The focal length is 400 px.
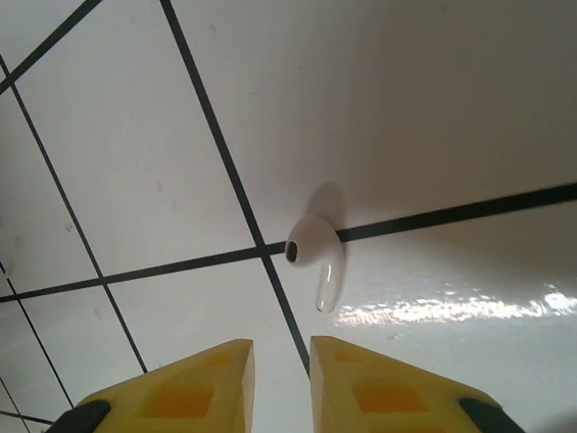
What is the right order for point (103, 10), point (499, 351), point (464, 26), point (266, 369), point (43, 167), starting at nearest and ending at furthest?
point (464, 26), point (499, 351), point (103, 10), point (266, 369), point (43, 167)

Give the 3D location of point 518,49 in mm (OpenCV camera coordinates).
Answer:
(48, -35, 85)

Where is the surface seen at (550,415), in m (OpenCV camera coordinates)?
(0.069, 0.052, 0.109)

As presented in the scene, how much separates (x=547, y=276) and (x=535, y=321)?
1.3 centimetres

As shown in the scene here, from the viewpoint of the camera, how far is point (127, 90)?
0.141 meters

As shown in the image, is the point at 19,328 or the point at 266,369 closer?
the point at 266,369

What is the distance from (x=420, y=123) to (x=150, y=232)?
0.112 metres

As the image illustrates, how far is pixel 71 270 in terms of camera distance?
0.202m

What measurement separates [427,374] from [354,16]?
0.265ft

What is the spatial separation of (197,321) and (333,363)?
0.103 metres

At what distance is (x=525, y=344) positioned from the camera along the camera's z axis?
0.346 ft

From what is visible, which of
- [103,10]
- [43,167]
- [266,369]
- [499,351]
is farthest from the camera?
[43,167]

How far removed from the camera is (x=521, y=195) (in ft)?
0.309

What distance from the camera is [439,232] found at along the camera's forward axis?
0.106 metres

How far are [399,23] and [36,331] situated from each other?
0.273m

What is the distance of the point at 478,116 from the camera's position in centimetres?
9.2

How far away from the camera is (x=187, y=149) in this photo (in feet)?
0.450

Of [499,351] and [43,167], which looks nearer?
[499,351]

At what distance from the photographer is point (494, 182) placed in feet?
0.314

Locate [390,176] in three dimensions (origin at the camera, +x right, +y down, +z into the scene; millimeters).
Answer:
(27, -11, 107)

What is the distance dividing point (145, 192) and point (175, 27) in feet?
0.205

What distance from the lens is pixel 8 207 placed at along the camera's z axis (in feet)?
0.697

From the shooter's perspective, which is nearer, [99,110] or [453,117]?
[453,117]
